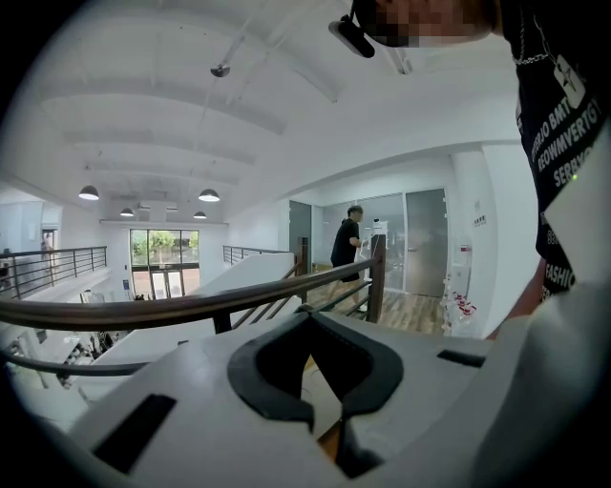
[INFO] larger camera distance the point at x=416, y=236 or the point at x=313, y=264: the point at x=313, y=264
[INFO] farther from camera (the point at x=432, y=178 vs the point at x=217, y=221): the point at x=217, y=221
[INFO] excess range of the point at x=214, y=193 relative to the point at x=342, y=112: 1.39 m
[INFO] the point at x=284, y=310 z distance from camera: 2.39 m
[INFO] the point at x=342, y=112 to the point at x=432, y=178 dist: 2.51 m
